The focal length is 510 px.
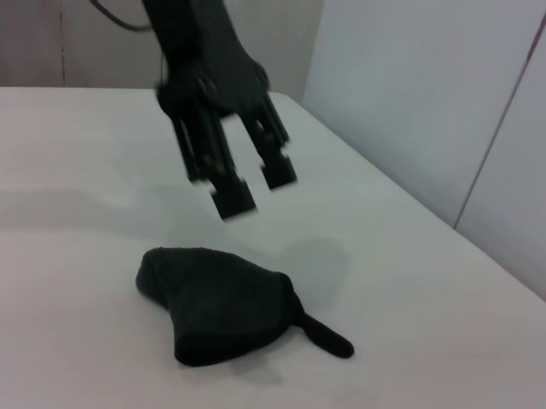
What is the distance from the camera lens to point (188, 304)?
348mm

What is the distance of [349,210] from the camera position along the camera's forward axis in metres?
0.56

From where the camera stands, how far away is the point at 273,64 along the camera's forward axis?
1.11 meters

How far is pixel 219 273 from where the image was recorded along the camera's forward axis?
0.37 metres

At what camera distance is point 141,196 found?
495mm

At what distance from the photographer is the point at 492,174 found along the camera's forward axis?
21.65 inches

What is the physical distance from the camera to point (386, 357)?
37.6 centimetres

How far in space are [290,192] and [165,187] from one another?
13.4 centimetres

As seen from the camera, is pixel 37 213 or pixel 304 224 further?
pixel 304 224

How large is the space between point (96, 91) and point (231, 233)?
0.35m

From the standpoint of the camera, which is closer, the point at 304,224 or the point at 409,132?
the point at 304,224

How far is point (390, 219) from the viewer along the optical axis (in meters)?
0.56

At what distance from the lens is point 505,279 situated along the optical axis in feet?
1.64

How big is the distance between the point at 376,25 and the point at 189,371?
536 millimetres

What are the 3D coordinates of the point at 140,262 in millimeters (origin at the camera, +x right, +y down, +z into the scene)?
(-110, 45, 411)

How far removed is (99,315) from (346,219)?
10.72 inches

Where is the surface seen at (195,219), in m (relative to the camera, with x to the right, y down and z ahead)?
(-0.077, 0.013, 0.480)

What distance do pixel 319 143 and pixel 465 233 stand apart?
22.3cm

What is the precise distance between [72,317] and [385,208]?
1.147ft

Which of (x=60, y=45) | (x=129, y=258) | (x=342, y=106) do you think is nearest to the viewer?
(x=129, y=258)

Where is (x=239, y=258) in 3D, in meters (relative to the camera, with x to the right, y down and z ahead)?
(-0.030, 0.040, 0.393)

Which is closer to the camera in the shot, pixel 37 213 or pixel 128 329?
pixel 128 329

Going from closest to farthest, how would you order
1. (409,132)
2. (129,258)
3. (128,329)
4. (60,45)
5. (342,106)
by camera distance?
(128,329) < (129,258) < (409,132) < (342,106) < (60,45)
